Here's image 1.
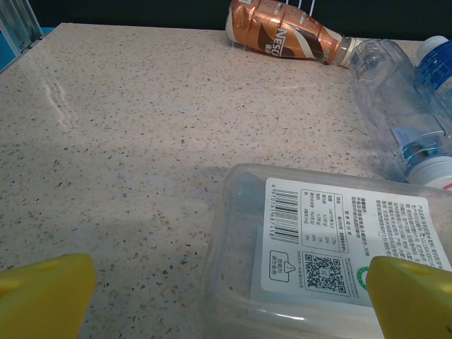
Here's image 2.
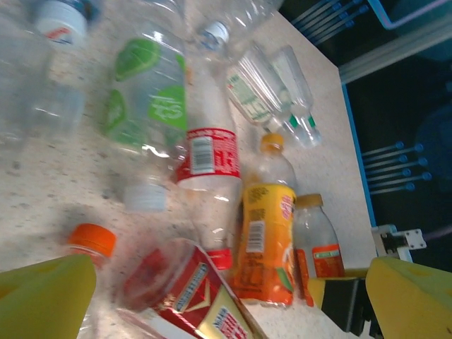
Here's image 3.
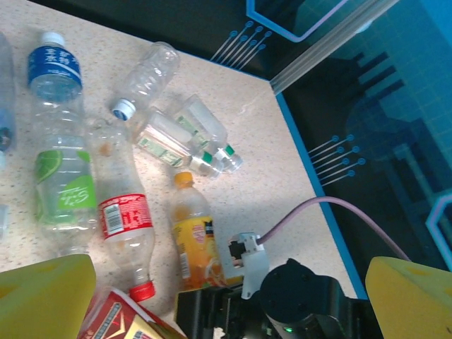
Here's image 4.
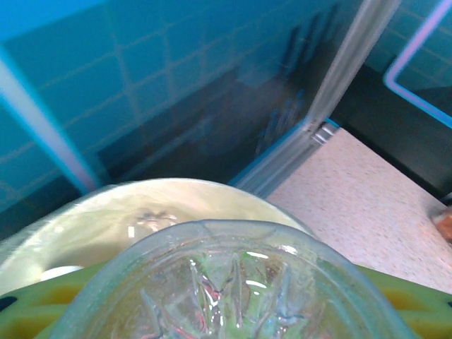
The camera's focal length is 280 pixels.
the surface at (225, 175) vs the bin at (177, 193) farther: surface at (225, 175)
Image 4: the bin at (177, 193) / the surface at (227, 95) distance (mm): 149
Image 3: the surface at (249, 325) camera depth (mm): 314
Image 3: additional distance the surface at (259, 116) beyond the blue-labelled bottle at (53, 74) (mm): 406
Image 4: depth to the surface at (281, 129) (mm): 586
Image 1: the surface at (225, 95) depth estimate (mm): 291
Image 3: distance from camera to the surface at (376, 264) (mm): 87
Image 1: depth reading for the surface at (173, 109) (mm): 272
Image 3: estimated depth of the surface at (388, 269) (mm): 81
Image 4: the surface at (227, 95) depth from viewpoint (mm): 326
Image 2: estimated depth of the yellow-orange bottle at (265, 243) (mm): 283
